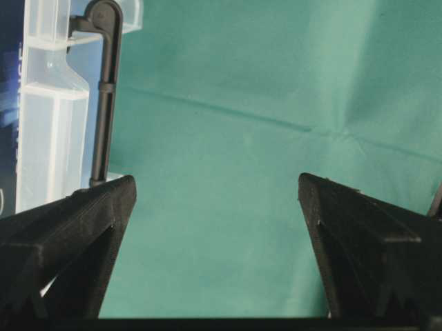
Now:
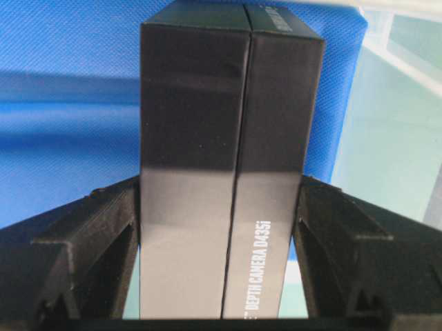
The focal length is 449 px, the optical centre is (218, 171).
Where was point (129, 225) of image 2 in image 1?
on the gripper
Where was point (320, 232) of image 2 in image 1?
on the gripper
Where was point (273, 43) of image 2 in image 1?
out of view
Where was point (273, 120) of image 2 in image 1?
out of view
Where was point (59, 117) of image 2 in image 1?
out of view
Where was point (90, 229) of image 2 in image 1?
on the gripper
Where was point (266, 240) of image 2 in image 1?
out of view
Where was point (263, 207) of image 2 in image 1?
out of view
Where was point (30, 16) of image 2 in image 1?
out of view
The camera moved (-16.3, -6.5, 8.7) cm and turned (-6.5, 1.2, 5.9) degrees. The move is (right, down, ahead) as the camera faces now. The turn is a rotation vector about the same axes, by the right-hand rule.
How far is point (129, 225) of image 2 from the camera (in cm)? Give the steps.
Same point in image 1: it moves with the camera, so can't triangulate
Estimated depth ≈ 13.4 cm
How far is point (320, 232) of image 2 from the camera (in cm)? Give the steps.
Same point in image 1: it moves with the camera, so can't triangulate
Estimated depth ≈ 11.6 cm
